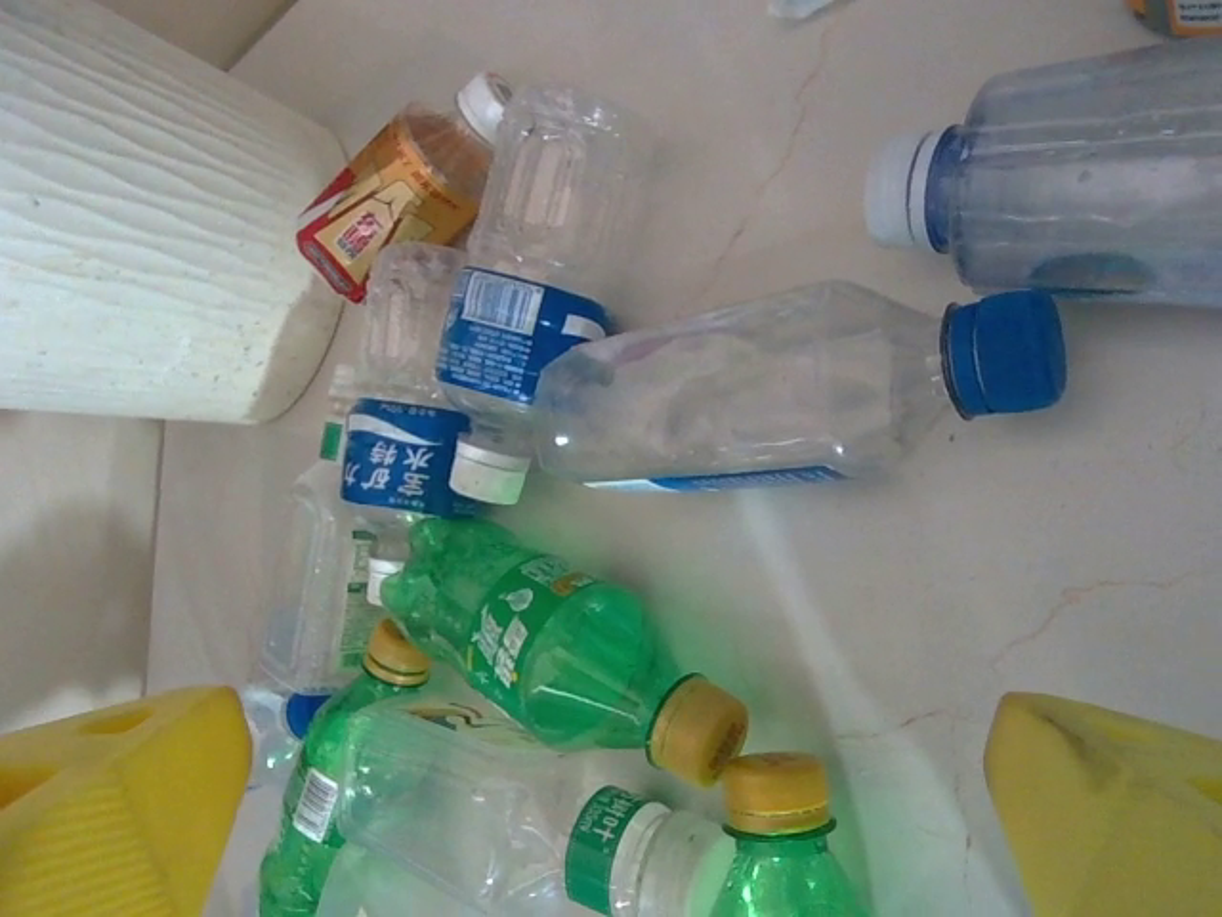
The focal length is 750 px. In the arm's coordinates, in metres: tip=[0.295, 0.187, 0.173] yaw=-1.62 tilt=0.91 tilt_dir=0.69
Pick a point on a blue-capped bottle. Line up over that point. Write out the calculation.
Blue-capped bottle: at (537, 285)
Spot straight below the gripper: (979, 643)
Error right in the image ≈ -0.128 m
Error up in the image ≈ 0.125 m
Image right, in the arm's axes = (cos(yaw), sin(yaw)) = (cos(-1.62), sin(-1.62)) = (-0.049, -0.999)
Image up, in the arm's axes = (-sin(yaw), cos(yaw)) = (0.999, -0.049)
Move = error right × image right + error up × image up = -0.128 × (-0.049, -0.999) + 0.125 × (0.999, -0.049) = (0.131, 0.122) m
Target = tip + move = (0.295, 0.187) + (0.131, 0.122) = (0.426, 0.309) m
Distance to move = √(0.131² + 0.122²) = 0.179 m
Lined up before moving (within 0.02 m)? 0.179 ≥ 0.02, so no
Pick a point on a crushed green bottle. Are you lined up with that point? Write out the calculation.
Crushed green bottle: at (558, 644)
Spot straight below the gripper: (979, 643)
Error right in the image ≈ -0.116 m
Error up in the image ≈ -0.004 m
Image right, in the arm's axes = (cos(yaw), sin(yaw)) = (cos(-1.62), sin(-1.62)) = (-0.049, -0.999)
Image up, in the arm's axes = (-sin(yaw), cos(yaw)) = (0.999, -0.049)
Move = error right × image right + error up × image up = -0.116 × (-0.049, -0.999) + (-0.004) × (0.999, -0.049) = (0.002, 0.116) m
Target = tip + move = (0.295, 0.187) + (0.002, 0.116) = (0.297, 0.303) m
Distance to move = √(0.002² + 0.116²) = 0.116 m
Lined up (within 0.02 m)? 0.116 ≥ 0.02, so no
